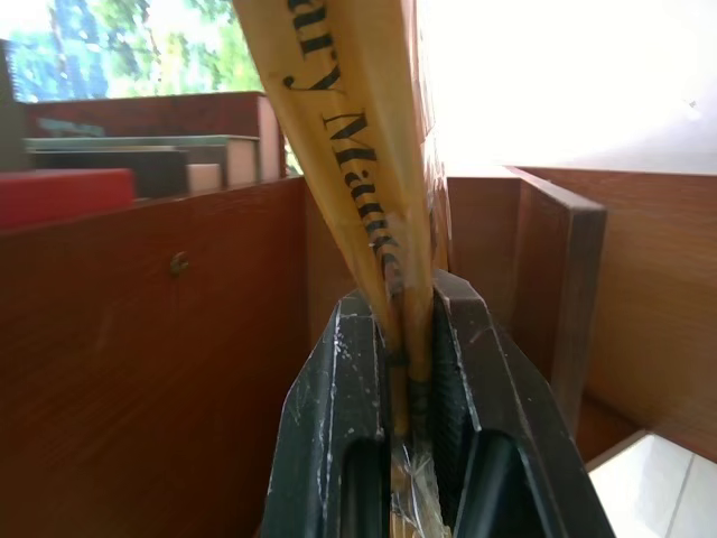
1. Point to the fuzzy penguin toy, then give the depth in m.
I don't see a fuzzy penguin toy.
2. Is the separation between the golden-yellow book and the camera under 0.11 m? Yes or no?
yes
